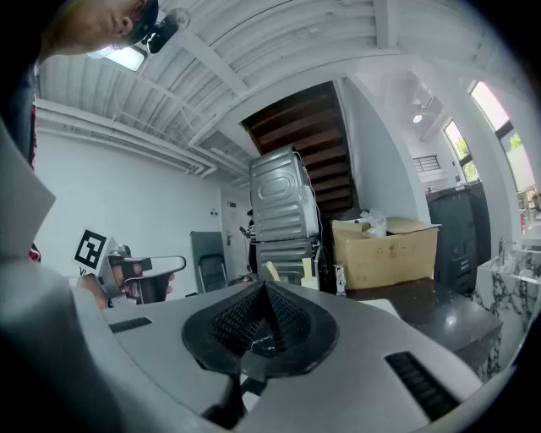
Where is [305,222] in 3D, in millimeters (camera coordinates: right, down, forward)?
(277, 51, 966)

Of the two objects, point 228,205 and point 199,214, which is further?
point 228,205

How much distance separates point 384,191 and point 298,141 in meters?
1.312

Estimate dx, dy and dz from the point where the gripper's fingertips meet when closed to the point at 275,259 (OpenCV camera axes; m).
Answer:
(0.052, 0.311, 0.941)

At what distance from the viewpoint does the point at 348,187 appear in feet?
6.935

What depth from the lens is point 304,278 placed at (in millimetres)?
637

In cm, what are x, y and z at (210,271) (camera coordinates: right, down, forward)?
(-97.0, 89.1, 187.3)

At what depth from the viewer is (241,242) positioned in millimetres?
2895

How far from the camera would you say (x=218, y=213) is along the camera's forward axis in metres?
2.515

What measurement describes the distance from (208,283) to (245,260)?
1.174 m

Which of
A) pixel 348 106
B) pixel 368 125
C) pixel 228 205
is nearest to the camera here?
pixel 368 125

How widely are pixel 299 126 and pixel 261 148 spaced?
634mm

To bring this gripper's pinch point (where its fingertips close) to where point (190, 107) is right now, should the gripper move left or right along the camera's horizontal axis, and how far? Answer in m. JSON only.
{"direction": "left", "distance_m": 0.929}

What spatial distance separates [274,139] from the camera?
1.664 m

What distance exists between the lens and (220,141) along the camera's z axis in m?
1.918

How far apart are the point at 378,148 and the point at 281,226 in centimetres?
117.6

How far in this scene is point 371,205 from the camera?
4.838 feet

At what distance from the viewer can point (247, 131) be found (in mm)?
1577

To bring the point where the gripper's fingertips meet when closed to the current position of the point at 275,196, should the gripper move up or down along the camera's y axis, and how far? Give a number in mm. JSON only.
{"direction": "up", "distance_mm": 223}

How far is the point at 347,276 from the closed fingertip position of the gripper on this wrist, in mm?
683

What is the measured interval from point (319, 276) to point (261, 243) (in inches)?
21.68

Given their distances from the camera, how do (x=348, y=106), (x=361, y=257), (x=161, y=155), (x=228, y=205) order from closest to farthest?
(x=361, y=257), (x=348, y=106), (x=161, y=155), (x=228, y=205)

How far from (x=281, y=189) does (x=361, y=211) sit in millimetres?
1015

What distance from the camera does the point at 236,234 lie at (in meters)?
2.812

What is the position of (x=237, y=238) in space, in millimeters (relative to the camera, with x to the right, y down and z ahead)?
(-723, 515, 2825)

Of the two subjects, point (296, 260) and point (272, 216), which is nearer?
point (296, 260)

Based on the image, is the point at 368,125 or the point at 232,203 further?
the point at 232,203
